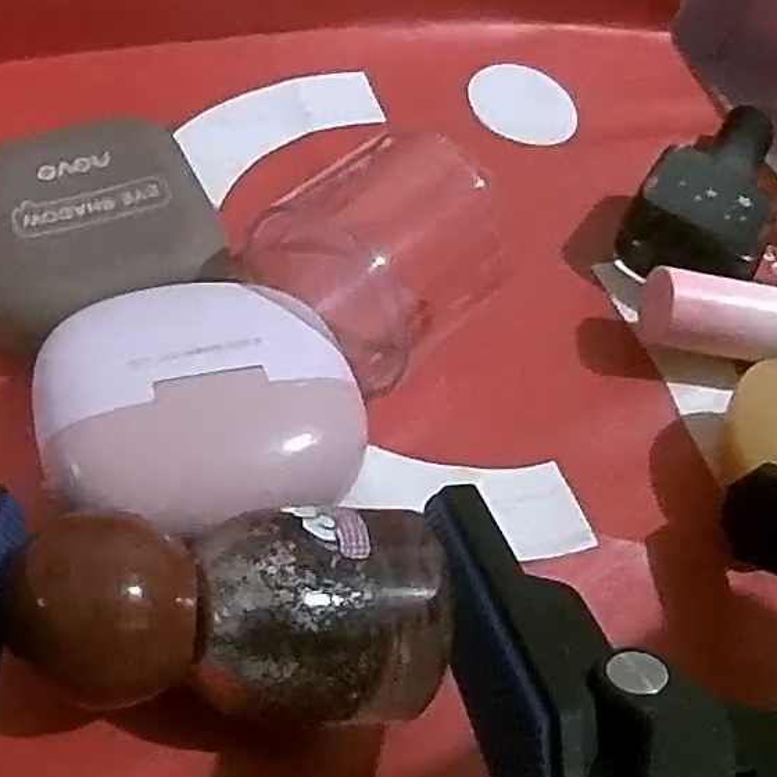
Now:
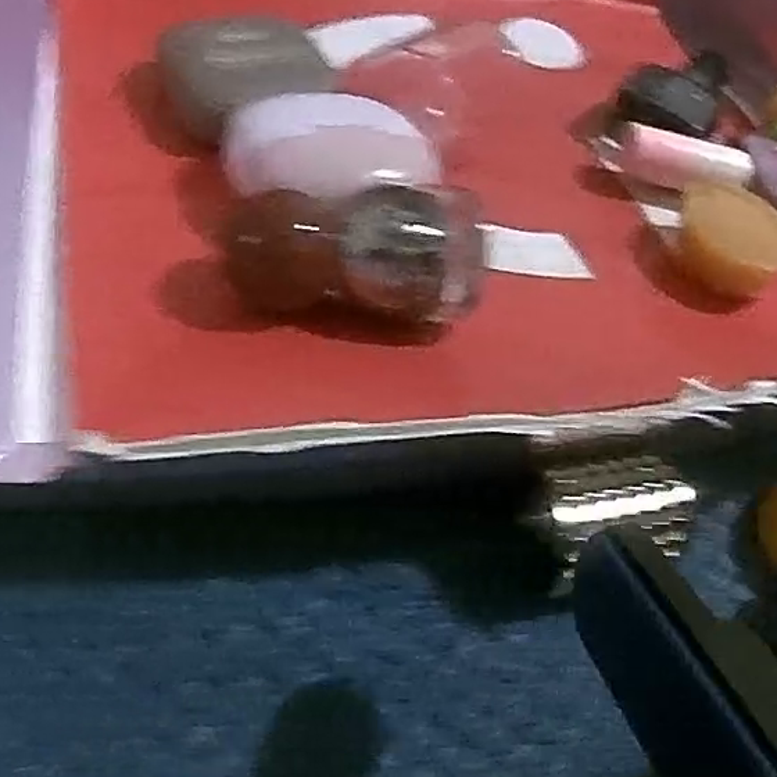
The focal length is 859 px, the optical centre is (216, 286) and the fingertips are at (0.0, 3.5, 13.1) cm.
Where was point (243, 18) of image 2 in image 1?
[82, 128]
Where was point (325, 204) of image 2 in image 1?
[174, 543]
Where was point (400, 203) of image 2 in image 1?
[295, 550]
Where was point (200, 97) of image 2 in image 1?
[2, 299]
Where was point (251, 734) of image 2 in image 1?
out of view
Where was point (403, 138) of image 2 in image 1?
[303, 382]
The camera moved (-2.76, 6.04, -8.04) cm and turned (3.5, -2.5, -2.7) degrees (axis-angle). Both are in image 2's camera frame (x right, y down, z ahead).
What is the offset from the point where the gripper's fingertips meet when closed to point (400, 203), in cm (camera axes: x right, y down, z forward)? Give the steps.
Same point in image 1: (295, 550)
Lens distortion: small
With the camera's turn undone = (295, 550) rotated by (-3.5, 2.5, 2.7) degrees = (321, 614)
Disparity in y = 614 - 203 = 411 px
Pixels from centre = 614 - 286 = 328 px
Depth = (focal length * move down - pixels from centre * move ahead) / disparity = (859 * 6.04 - 328 * (-8.04)) / 411 = (5188.36 - (-2637.12)) / 411 = 7825.48 / 411 = 19.0 cm
Right of the camera = (x - centre x) * depth / focal length = (400 - 216) * 19.0 / 859 = 4.1 cm
Down from the camera = (y - centre y) * depth / focal length = (203 - 286) * 19.0 / 859 = -1.8 cm
Offset = (right, down, depth) - fingertips = (4.1, -1.8, 19.0) - (0.0, 3.5, 13.1) = (4.1, -5.3, 5.9) cm
Between the fingers? no
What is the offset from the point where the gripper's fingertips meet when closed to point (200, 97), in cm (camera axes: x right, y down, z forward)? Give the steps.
Same point in image 1: (2, 299)
Lens distortion: small
With the camera's turn undone = (2, 299) rotated by (-3.5, 2.5, 2.7) degrees = (39, 342)
Disparity in y = 342 - 97 = 245 px
Pixels from centre = 342 - 286 = 56 px
Depth = (focal length * move down - pixels from centre * move ahead) / disparity = (859 * 6.04 - 56 * (-8.04)) / 245 = (5188.36 - (-450.24)) / 245 = 5638.6 / 245 = 23.0 cm
Right of the camera = (x - centre x) * depth / focal length = (200 - 216) * 23.0 / 859 = -0.4 cm
Down from the camera = (y - centre y) * depth / focal length = (97 - 286) * 23.0 / 859 = -5.1 cm
Offset = (right, down, depth) - fingertips = (-0.4, -5.1, 23.0) - (0.0, 3.5, 13.1) = (-0.4, -8.6, 9.9) cm
Between the fingers? no
